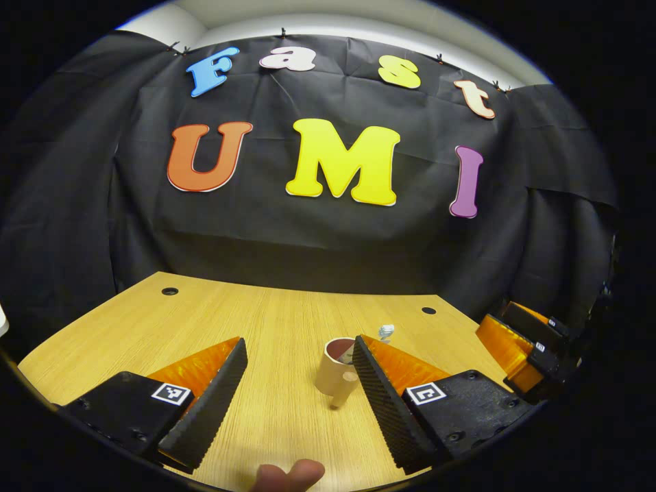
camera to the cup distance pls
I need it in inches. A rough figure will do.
10 inches
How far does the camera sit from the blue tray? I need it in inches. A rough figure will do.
I can't spot any blue tray.
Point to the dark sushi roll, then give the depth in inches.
I can't answer that: there isn't a dark sushi roll in the photo.
